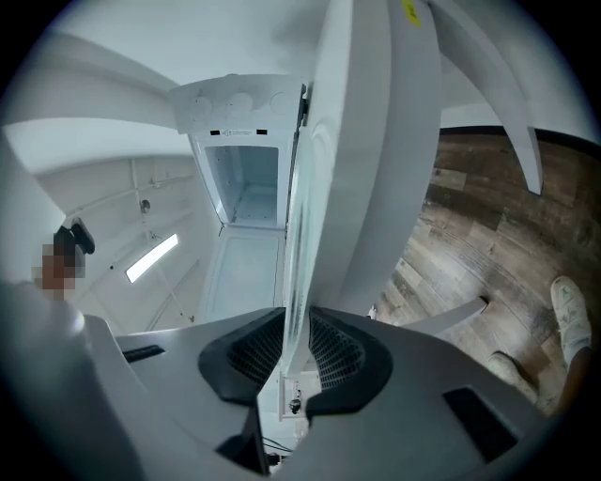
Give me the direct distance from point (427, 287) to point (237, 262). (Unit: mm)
~955 mm
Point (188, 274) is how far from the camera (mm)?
About 3258 mm from the camera.
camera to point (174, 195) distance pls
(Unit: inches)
Close to 95.0 in.
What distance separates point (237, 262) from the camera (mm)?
435 mm from the camera.
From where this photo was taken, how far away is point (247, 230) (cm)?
The camera is 49.2 cm from point (247, 230).
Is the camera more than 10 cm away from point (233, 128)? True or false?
True.
